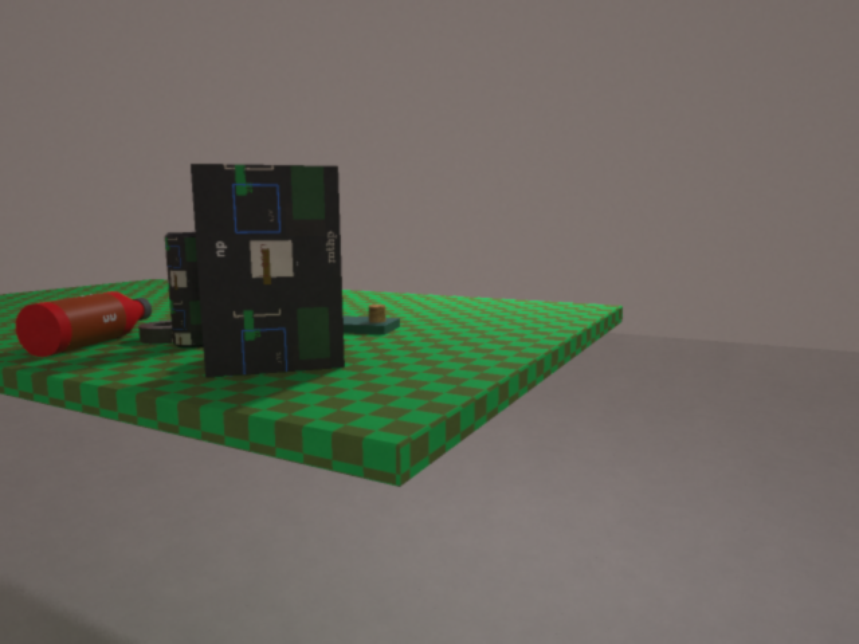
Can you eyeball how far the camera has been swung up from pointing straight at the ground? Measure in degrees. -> Approx. 80°.
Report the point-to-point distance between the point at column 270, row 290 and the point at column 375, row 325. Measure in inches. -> Approx. 8.8 in.
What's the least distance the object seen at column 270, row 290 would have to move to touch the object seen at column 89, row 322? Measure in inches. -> Approx. 7.1 in.
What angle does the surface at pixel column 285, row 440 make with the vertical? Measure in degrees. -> Approx. 0°.
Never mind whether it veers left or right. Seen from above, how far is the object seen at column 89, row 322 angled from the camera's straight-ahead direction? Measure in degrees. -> Approx. 13°.
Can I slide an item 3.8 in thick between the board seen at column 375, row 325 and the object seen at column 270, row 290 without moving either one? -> Yes.
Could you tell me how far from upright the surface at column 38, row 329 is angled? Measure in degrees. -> Approx. 0°.
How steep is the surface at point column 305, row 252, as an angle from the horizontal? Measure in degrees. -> Approx. 90°.
